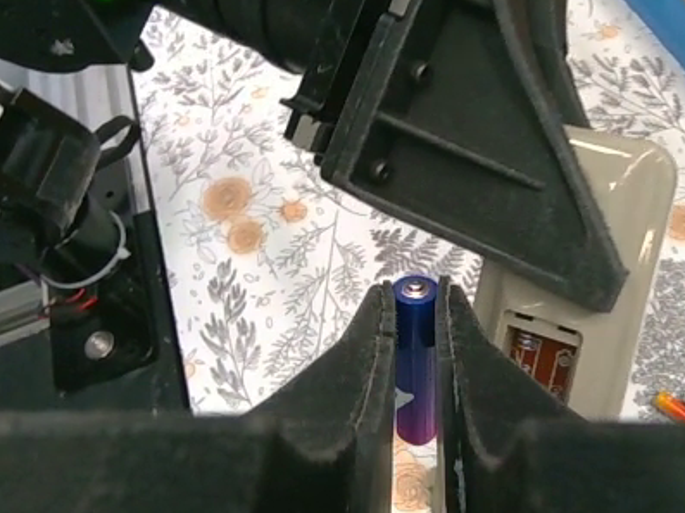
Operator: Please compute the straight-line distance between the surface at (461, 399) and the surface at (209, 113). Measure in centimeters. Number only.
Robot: 53.1
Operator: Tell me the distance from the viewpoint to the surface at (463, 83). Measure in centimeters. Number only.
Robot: 18.2
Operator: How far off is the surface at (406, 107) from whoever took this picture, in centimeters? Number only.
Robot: 18.8
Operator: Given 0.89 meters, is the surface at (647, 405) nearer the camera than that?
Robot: Yes
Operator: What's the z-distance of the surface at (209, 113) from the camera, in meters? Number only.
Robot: 0.582
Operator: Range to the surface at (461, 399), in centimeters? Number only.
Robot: 8.5
